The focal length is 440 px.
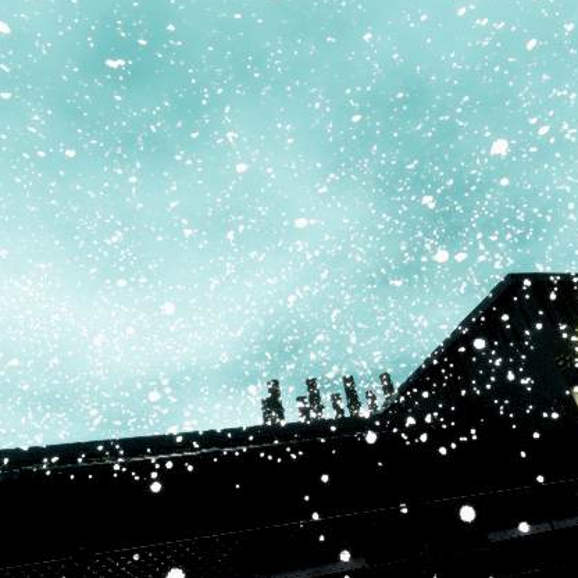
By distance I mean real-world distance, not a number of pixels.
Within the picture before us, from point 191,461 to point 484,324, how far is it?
2187 centimetres

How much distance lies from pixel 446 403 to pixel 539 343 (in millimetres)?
11993

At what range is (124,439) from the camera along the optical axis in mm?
26847

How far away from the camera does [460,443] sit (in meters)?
12.3

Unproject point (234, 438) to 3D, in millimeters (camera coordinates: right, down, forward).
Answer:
(-3416, 9681, 28043)

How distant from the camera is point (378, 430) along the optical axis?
30864 mm

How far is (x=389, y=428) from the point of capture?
31.1 meters

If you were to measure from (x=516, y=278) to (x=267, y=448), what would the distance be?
18.8 metres

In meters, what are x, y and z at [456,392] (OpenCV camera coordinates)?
(13.10, 8.26, 33.63)

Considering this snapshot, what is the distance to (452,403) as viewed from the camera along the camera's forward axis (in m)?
34.9

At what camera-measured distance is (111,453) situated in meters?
26.7

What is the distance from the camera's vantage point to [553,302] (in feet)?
91.2

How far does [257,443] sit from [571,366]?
19473 mm

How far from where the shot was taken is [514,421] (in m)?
28.2

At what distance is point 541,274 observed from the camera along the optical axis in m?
27.7

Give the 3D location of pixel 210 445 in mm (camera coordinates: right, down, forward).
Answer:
(-4925, 10140, 28143)
